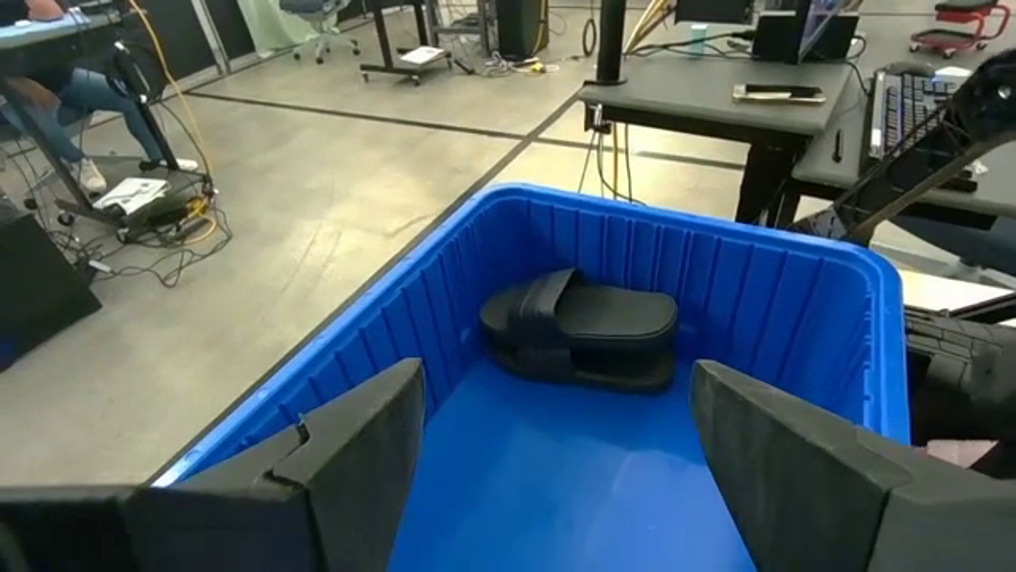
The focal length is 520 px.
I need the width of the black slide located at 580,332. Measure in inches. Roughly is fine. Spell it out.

Five inches.

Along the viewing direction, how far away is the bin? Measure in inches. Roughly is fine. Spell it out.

Twenty-one inches.

